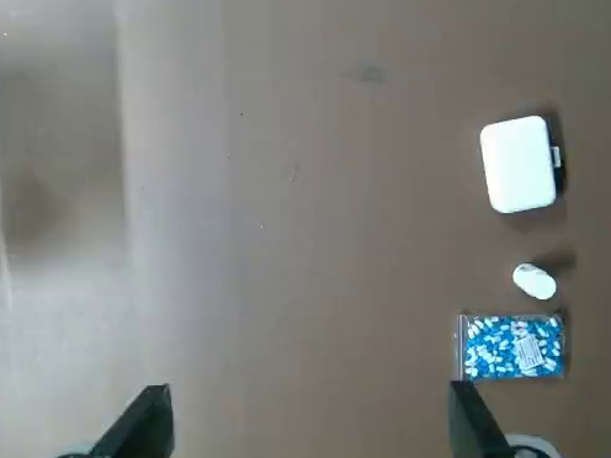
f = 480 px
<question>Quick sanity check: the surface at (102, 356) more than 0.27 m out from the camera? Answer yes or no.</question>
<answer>yes</answer>
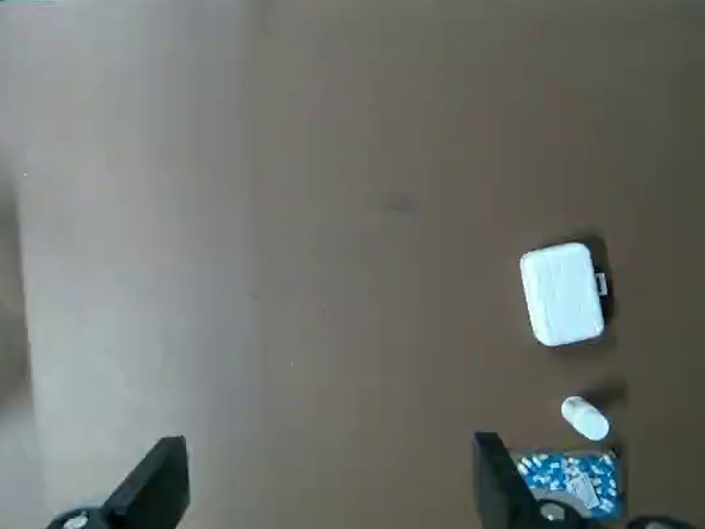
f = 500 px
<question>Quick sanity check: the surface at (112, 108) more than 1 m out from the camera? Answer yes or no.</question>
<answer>no</answer>
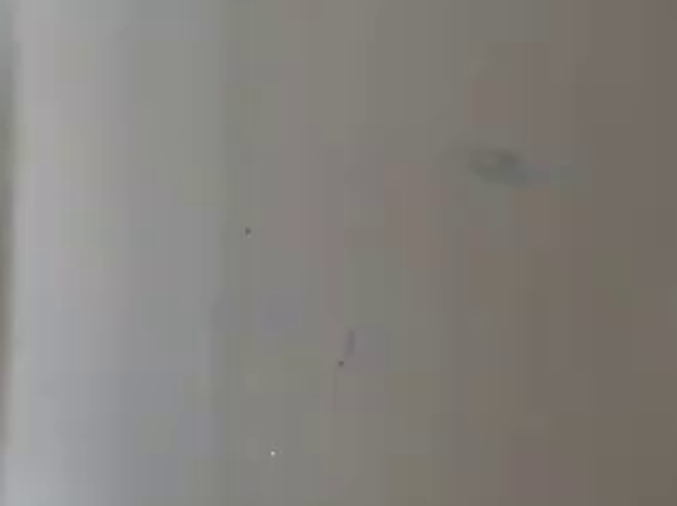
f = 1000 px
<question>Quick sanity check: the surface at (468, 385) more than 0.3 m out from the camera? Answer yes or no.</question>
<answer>yes</answer>
